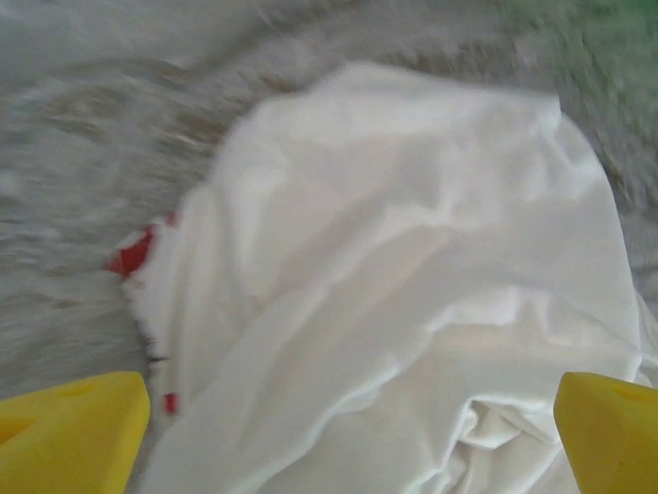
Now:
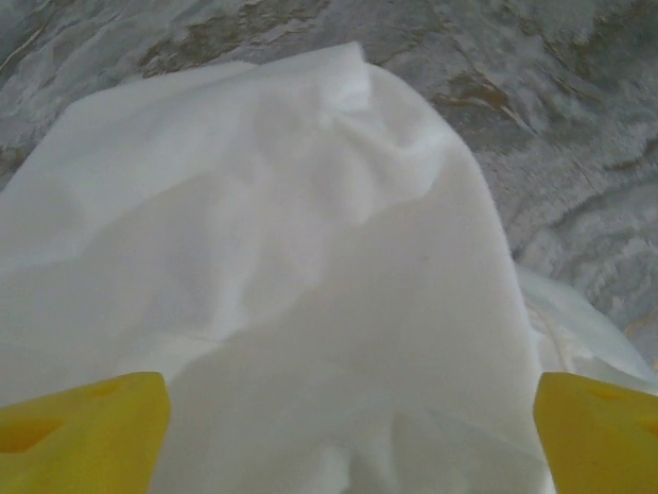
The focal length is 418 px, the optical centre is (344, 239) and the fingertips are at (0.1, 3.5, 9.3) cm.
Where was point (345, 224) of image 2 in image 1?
[518, 199]
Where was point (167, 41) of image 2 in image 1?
[399, 53]
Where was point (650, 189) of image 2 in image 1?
out of view
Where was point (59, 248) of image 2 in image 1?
[333, 139]
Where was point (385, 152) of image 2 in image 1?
[563, 162]
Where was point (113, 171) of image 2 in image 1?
[382, 108]
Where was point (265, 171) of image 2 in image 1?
[476, 148]
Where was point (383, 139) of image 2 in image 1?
[560, 156]
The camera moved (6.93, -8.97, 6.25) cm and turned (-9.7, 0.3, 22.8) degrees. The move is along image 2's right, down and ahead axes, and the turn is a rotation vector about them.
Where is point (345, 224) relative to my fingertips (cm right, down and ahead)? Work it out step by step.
Same point in image 1: (518, 199)
Lens distortion: small
With the camera's turn undone = (518, 199) rotated by (9.7, -0.3, -22.8) degrees = (479, 60)
Shift in y = 60 - 224 = -164 px
Pixels from centre = 60 - 239 = -179 px
Depth = (focal length * move down - pixels from centre * move ahead) / shift = (418 * (-8.97) - (-179) * 6.25) / (-164) = (-3749.46 - (-1118.75)) / (-164) = -2630.71 / (-164) = 16.0 cm
Right of the camera = (x - centre x) * depth / focal length = (345 - 344) * 16.0 / 418 = 0.0 cm
Down from the camera = (y - centre y) * depth / focal length = (224 - 239) * 16.0 / 418 = -0.6 cm
Offset = (right, down, depth) - fingertips = (0.0, -0.6, 16.0) - (0.1, 3.5, 9.3) = (-0.1, -4.1, 6.7) cm
Between the fingers? no
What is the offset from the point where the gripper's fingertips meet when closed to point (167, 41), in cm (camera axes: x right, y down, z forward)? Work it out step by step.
Same point in image 1: (399, 53)
Lens distortion: small
With the camera's turn undone = (399, 53) rotated by (9.7, -0.3, -22.8) degrees = (303, -45)
Shift in x = 303 - 167 = 136 px
Pixels from centre = 303 - 344 = -41 px
Depth = (focal length * move right - pixels from centre * move ahead) / shift = (418 * 6.93 - (-41) * 6.25) / 136 = (2896.74 - (-256.25)) / 136 = 3152.99 / 136 = 23.2 cm
Right of the camera ~ -10.0 cm
Down from the camera ~ -11.1 cm
Offset = (right, down, depth) - fingertips = (-10.0, -11.1, 23.2) - (0.1, 3.5, 9.3) = (-10.1, -14.6, 13.9) cm
Between the fingers? no
